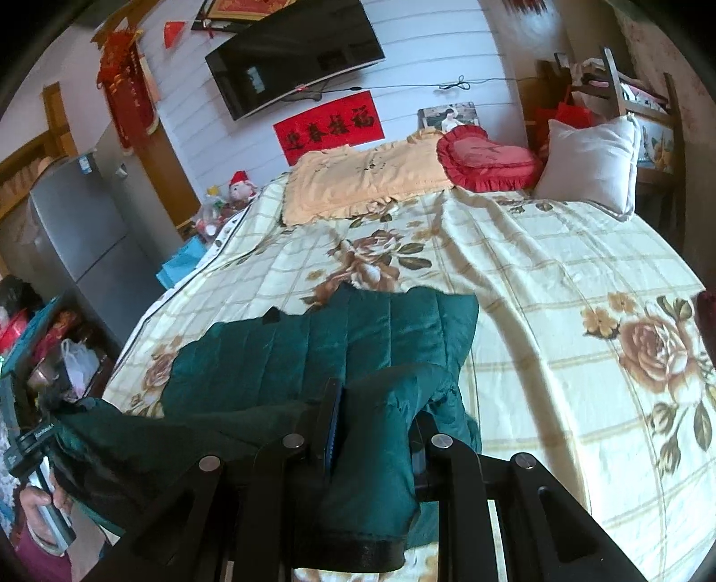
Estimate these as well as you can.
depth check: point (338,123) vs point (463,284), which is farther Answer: point (338,123)
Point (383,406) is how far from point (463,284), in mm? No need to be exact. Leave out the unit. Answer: 341
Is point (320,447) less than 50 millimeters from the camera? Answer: no
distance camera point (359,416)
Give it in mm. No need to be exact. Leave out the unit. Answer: 95
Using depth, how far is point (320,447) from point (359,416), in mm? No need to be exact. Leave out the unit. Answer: 21
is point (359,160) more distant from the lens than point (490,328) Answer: yes
